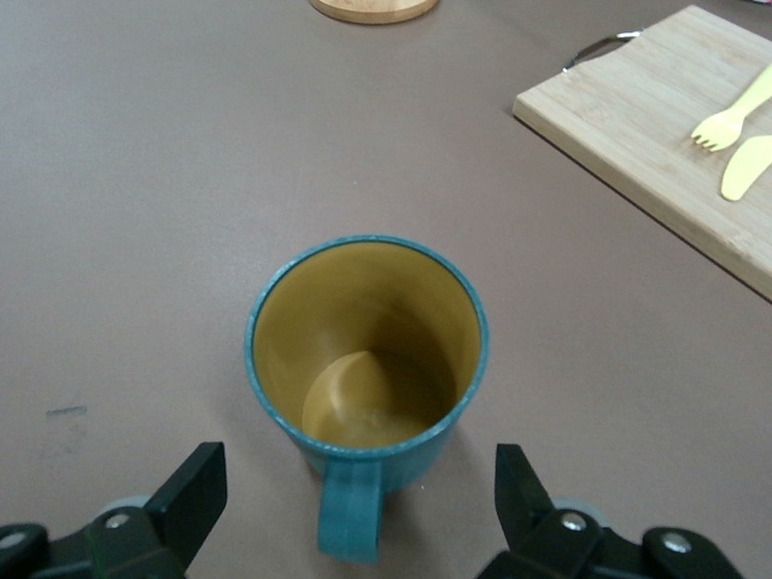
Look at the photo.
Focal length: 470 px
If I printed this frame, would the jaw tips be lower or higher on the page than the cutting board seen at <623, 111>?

Lower

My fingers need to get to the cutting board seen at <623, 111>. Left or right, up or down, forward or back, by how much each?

0.187 m right / 0.184 m up / 0.206 m forward

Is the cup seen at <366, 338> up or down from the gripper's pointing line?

Up

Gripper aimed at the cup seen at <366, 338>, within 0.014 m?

No

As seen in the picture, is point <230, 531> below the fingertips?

Yes

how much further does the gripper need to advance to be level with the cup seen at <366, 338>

0.080 m

